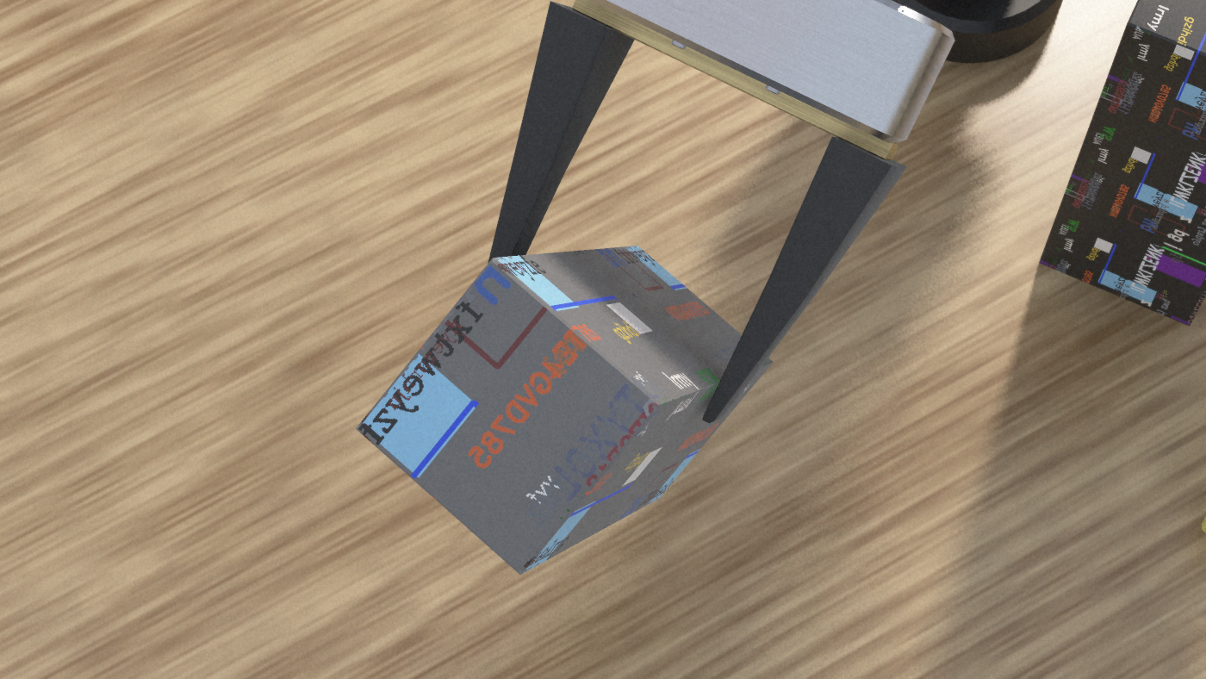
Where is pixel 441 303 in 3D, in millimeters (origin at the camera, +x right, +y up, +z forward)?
(-70, 16, 1122)

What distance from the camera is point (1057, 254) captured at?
1113 mm

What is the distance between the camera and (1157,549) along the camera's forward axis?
1077 millimetres

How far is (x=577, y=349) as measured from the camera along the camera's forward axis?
0.757 meters

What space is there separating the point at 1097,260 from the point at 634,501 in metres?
0.305

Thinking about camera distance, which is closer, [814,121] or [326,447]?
[814,121]

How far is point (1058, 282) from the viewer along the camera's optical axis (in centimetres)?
112.5

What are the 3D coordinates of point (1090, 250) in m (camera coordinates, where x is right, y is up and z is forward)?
(0.208, 0.038, 1.096)

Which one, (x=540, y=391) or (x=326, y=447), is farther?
(x=326, y=447)

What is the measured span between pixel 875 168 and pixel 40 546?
0.440 m

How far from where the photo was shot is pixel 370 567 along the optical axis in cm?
107.5

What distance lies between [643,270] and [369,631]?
23.1 centimetres

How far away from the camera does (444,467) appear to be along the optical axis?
0.769 metres

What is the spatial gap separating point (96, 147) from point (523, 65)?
19.5 cm

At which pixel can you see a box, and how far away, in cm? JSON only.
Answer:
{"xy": [557, 397], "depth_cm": 76.0}

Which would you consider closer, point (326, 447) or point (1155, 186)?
point (1155, 186)

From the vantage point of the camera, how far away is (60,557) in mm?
1077

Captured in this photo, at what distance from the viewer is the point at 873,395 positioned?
110.4cm
